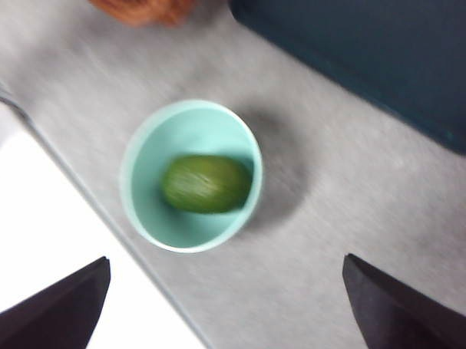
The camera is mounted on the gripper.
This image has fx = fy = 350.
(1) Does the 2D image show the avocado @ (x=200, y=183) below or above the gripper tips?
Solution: Above.
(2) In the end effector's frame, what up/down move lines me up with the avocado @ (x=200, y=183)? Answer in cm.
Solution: 2.5cm down.
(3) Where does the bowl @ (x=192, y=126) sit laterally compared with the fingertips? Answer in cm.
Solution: 3.0cm left.
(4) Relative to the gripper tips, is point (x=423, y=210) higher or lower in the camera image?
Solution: Higher.
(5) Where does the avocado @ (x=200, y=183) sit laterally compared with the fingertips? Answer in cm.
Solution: 2.0cm left.
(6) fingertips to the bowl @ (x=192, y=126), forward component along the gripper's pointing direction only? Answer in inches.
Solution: 7.7in.
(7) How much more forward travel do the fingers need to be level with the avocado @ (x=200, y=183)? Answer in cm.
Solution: 14.4cm.
